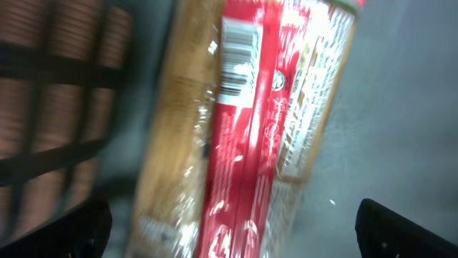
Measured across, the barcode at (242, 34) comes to 1.4 centimeters.
